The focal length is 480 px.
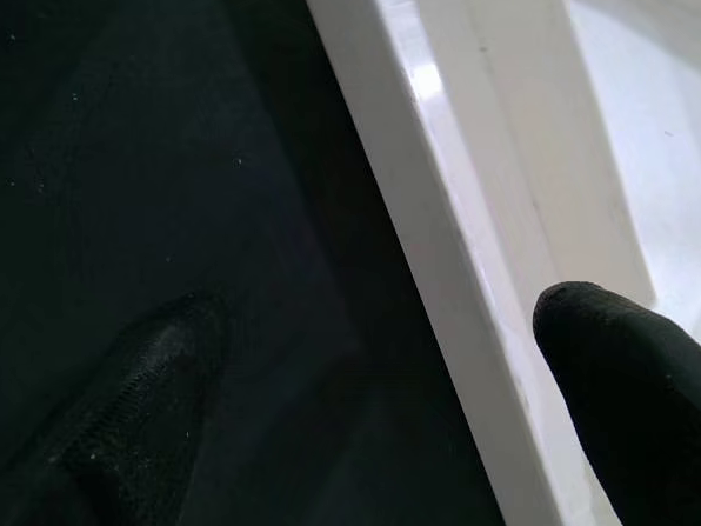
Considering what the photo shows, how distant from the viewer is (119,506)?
0.06 meters

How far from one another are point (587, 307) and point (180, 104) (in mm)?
117

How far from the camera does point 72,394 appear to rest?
0.07 m

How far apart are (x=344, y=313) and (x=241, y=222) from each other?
4.3 centimetres

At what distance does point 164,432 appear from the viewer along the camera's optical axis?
7.1 cm

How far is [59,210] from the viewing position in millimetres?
119

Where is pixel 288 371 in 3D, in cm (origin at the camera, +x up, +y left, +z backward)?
(-3.3, 1.9, -14.5)

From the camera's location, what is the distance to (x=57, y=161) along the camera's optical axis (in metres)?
0.12

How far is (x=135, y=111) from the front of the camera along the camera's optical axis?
12.9 centimetres

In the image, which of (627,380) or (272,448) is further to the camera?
(272,448)

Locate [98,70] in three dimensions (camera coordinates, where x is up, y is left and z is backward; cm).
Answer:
(5.2, 6.8, -12.6)

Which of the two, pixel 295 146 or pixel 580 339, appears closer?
pixel 580 339

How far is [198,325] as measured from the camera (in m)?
0.08

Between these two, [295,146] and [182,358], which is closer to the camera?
[182,358]

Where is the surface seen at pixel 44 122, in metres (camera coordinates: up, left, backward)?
(0.036, 0.079, -0.119)

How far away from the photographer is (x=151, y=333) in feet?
0.26

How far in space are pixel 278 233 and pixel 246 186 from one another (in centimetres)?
1.7

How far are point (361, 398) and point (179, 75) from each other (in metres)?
0.11

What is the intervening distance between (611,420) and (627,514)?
0.045 feet

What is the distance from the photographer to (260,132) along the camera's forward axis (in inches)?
5.67

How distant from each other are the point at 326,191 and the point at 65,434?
106 mm
